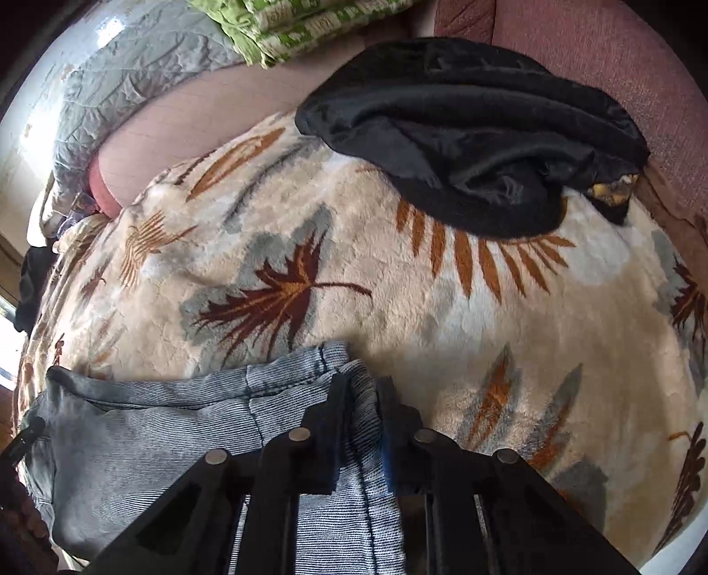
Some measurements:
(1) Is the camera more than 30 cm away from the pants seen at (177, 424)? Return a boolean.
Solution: False
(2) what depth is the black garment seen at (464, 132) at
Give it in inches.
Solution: Around 7.5 in.
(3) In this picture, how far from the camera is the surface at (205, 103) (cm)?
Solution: Around 33.2 cm.
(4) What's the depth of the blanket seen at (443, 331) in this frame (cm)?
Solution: Around 14.3 cm.
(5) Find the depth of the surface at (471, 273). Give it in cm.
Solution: Around 15.7 cm.
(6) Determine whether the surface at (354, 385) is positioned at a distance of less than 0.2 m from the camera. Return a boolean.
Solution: True
